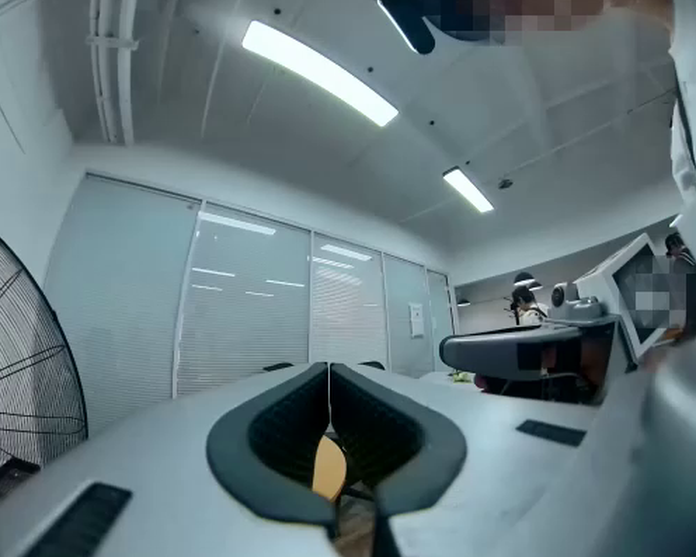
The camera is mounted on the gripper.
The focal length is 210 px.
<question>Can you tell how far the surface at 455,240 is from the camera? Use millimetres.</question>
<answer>Roughly 4200 mm</answer>
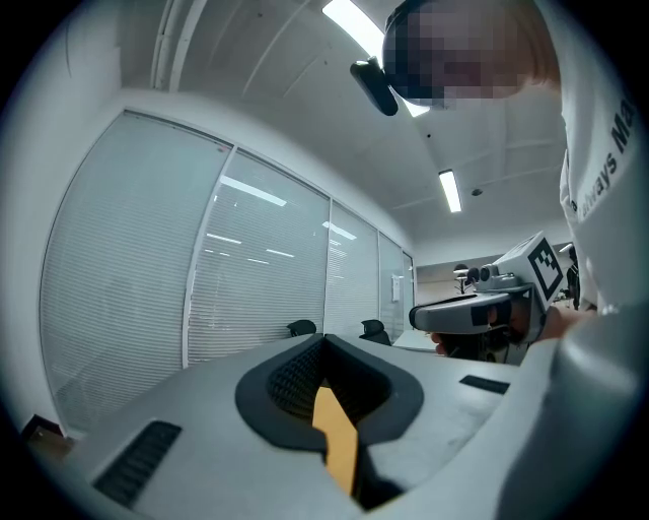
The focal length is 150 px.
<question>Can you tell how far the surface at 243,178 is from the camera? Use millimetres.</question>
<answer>Roughly 1030 mm</answer>
